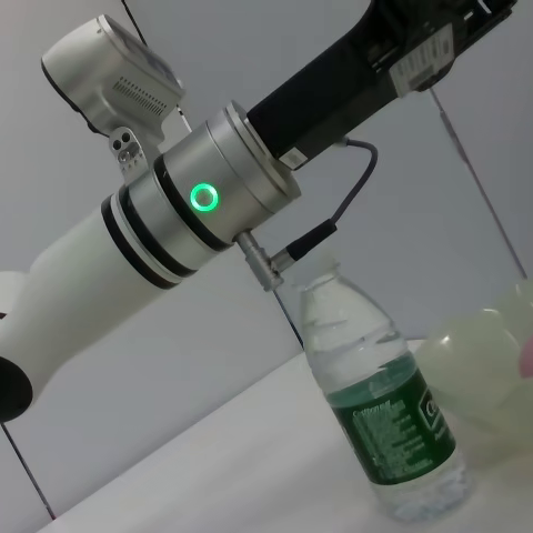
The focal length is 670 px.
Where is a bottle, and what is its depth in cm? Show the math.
Pixel: (369, 376)
Edge pixels: (336, 415), (419, 371)
Apparent size = sqrt((419 - 336)**2 + (415 - 371)**2) = 94 px
Real size ~ 5.7 cm
Depth = focal length * real size / apparent size = 670 * 5.7 / 94 = 40.6 cm
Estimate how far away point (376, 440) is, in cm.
40.0
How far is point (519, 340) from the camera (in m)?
0.530
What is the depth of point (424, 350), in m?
0.531
